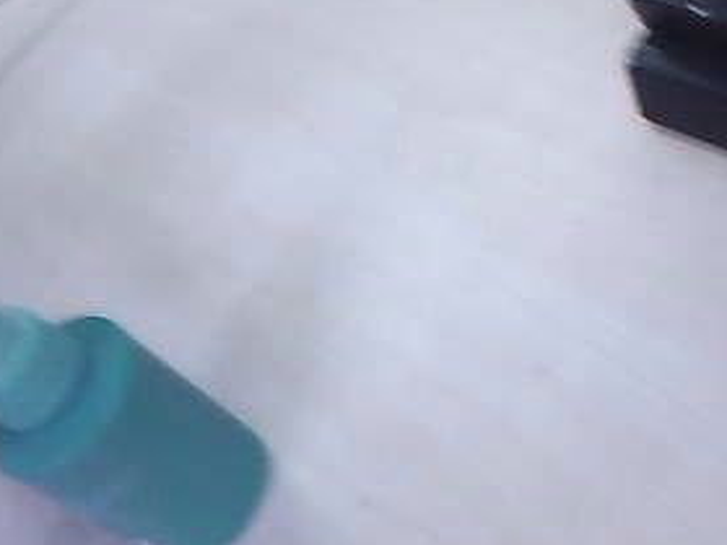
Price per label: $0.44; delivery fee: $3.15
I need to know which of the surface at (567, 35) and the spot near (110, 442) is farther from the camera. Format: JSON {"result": "surface at (567, 35)"}
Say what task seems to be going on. The camera seems to be moving over a pale surface, perhaps to reach for an object, but the exact task isn't clear.
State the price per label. $0.44
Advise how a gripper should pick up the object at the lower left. Close the jaws gently across its narrower width so that it doesn't roll or slip.
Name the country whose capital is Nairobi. Nairobi is the capital of Kenya.
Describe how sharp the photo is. Blurry, with soft edges
